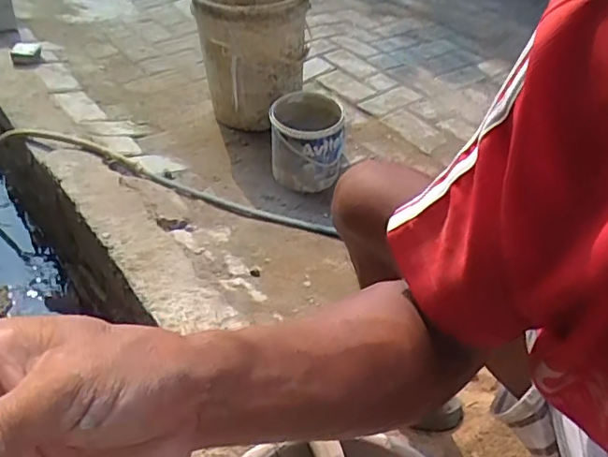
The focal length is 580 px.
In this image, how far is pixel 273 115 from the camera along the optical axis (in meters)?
1.358

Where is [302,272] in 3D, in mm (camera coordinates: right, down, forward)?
(-3, 91, 1185)

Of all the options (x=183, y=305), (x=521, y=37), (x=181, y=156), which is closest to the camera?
(x=183, y=305)

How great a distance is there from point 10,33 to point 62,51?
0.675ft

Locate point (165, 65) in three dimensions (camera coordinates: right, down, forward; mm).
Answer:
(-428, -503, 1790)

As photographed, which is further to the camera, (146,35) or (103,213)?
(146,35)

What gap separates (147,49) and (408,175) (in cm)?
148.7

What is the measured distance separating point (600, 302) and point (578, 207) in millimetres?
45

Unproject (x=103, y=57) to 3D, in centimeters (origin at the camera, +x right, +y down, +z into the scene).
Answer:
(-64.0, -54.4, 185.2)

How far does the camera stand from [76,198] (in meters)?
1.238

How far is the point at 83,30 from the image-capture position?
1903 mm

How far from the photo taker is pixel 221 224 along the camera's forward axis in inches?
50.73

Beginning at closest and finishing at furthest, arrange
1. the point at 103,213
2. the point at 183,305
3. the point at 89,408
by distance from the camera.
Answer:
the point at 89,408 < the point at 183,305 < the point at 103,213

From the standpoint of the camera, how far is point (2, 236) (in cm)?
168.7

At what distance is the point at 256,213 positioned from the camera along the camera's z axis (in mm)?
1355

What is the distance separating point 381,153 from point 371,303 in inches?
45.43

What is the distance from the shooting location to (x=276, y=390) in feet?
0.931

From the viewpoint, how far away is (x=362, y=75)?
1.788 meters

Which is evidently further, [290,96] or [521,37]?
[521,37]

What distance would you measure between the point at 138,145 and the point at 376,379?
4.162 feet

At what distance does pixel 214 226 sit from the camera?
1270mm

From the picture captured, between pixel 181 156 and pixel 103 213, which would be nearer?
pixel 103 213

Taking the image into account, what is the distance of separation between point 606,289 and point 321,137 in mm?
1072
